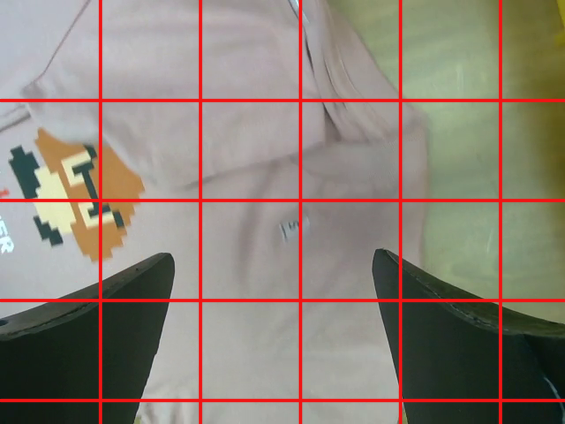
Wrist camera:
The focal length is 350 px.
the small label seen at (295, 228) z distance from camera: 9.1 inches
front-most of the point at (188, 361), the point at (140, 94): the point at (140, 94)
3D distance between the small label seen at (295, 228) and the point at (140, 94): 5.5 inches
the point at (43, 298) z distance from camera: 11.9 inches
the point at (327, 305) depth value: 9.3 inches
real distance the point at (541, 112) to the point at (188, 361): 11.4 inches
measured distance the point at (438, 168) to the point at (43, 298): 13.1 inches
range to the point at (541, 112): 7.2 inches
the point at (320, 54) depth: 8.0 inches
